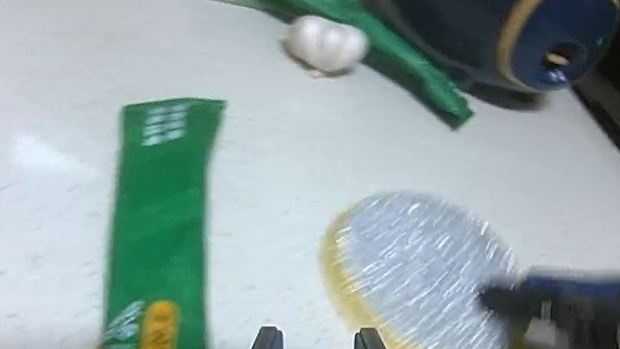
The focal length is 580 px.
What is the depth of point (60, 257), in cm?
22.9
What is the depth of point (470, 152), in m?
0.404
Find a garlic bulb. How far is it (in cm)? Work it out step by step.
Position in the image: (327, 47)
Edges: (287, 36), (363, 58)
Span in the image = sqrt((363 - 287)^2 + (58 - 36)^2) = 79 px
Real span: about 5.6 cm
Distance = focal length * real span / span in the image = 580 * 5.6 / 79 = 41.1 cm
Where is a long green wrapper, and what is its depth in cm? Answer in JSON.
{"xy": [156, 273], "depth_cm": 20.0}
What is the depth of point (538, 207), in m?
0.384
